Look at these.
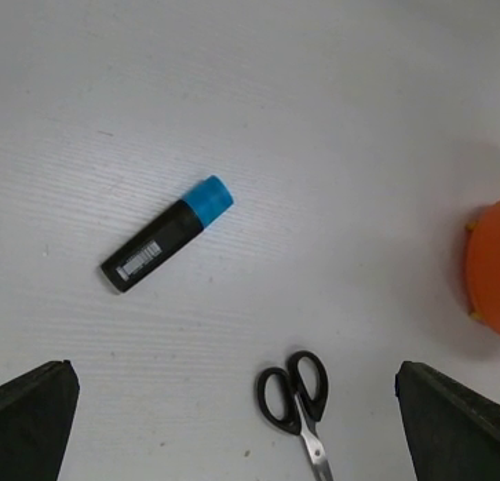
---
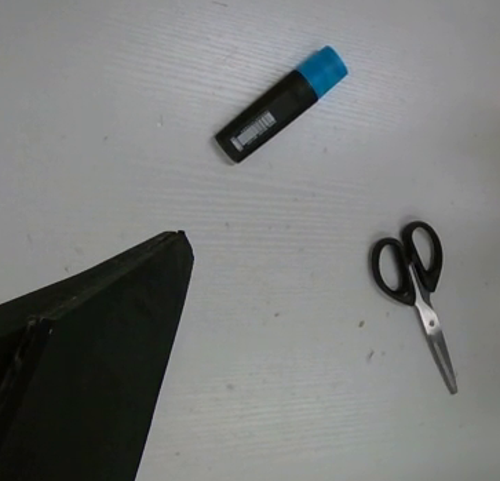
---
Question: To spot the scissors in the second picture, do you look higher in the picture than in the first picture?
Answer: yes

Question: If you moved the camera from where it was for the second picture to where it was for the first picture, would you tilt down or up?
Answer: up

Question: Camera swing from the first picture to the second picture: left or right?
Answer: left

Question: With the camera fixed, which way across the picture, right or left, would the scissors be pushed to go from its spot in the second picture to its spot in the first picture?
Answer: left

